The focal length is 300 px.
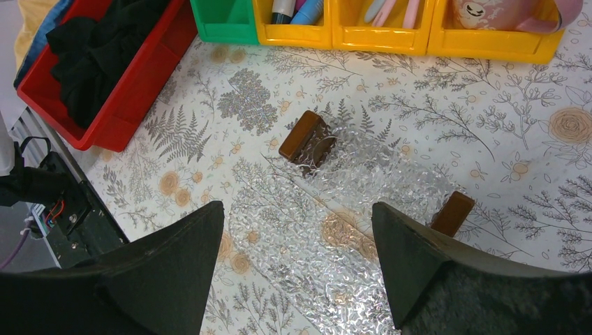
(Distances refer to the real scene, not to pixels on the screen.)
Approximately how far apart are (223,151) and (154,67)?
209mm

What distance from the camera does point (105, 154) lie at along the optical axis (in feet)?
1.87

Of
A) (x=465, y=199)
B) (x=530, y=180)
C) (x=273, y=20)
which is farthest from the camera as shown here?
(x=273, y=20)

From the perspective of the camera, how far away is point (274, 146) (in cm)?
43.6

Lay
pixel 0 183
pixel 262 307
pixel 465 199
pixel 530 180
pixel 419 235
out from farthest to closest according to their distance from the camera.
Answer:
pixel 0 183
pixel 262 307
pixel 530 180
pixel 465 199
pixel 419 235

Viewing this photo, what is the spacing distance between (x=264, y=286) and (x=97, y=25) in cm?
55.0

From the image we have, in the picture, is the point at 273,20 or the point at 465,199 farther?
the point at 273,20

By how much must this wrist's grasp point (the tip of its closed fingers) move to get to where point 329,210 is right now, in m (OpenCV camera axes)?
(0.040, 0.031, 0.230)

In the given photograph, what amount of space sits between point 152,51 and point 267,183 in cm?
30.1

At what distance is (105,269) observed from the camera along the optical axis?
0.07 meters

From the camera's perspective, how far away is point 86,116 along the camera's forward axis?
568mm

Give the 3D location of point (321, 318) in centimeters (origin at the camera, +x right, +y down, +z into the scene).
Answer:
(2.6, 17.1, 34.8)

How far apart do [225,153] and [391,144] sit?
24.5cm

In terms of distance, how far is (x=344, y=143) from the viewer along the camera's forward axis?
395 millimetres

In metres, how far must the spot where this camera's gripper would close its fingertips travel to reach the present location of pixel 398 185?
0.24

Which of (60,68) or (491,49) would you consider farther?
(60,68)

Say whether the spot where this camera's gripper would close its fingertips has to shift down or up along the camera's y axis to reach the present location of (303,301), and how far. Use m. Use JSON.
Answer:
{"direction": "down", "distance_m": 0.138}

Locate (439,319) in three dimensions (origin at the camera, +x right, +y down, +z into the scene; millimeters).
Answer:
(37, 39, 78)

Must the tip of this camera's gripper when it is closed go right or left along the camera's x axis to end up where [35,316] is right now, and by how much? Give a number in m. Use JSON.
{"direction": "left", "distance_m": 0.042}

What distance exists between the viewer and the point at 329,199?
0.38 m

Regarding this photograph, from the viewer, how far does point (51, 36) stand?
592 mm

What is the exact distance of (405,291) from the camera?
0.338 feet

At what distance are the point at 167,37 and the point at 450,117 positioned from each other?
0.47 m

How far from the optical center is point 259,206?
417 mm

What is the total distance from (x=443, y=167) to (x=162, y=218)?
413 millimetres

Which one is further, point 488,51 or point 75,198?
point 75,198

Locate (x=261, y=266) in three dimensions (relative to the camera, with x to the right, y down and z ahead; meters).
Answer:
(-0.049, 0.125, 0.393)
